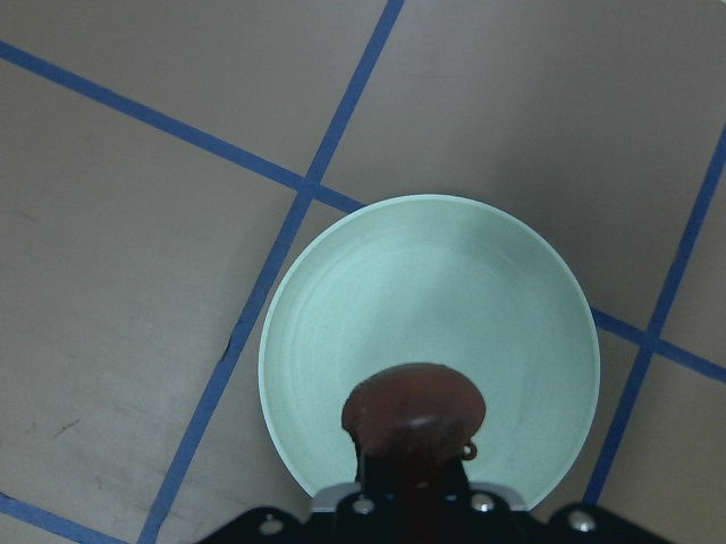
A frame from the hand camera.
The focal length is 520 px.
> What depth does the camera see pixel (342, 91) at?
It's about 33.1 cm away.
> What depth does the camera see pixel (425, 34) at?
It's about 33.8 cm away.
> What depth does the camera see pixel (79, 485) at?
It's about 30.4 cm away.
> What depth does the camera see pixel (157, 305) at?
It's about 31.4 cm away.
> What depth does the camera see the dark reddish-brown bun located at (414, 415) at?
It's about 14.1 cm away.
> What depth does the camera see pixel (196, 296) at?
It's about 31.6 cm away.
